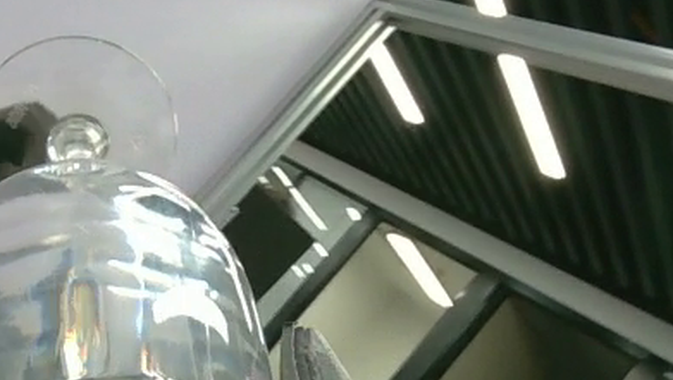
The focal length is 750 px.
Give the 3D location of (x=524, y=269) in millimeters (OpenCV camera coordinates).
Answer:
(1000, 434, 4121)

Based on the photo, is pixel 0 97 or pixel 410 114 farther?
pixel 410 114

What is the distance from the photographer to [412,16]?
861mm

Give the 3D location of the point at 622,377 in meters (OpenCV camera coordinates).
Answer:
(1.394, 0.927, 3.748)

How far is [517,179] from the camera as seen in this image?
12.172ft

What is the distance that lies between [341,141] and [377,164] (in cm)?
29.1

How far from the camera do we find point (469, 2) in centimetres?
287.0

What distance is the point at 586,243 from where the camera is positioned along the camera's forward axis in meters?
3.721

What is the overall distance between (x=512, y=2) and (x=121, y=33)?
2.179m

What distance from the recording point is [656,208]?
3.141 meters

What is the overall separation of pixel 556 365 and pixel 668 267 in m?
0.810

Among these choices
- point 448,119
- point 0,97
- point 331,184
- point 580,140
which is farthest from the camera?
point 331,184

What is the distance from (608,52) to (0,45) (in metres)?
0.541

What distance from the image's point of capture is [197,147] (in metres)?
0.827

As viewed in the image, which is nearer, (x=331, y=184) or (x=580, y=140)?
(x=580, y=140)

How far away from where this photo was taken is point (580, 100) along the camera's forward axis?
2.943 metres

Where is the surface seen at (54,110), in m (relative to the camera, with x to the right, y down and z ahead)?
(-0.097, -0.027, 0.249)

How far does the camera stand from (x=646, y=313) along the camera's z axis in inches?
149.74

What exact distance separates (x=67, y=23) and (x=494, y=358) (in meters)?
3.662

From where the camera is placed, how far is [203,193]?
854 mm

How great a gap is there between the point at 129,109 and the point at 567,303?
3938mm

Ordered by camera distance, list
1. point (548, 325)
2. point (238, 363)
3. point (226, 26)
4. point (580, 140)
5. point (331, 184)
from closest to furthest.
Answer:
point (238, 363) < point (226, 26) < point (580, 140) < point (548, 325) < point (331, 184)

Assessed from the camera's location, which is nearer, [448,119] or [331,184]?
[448,119]
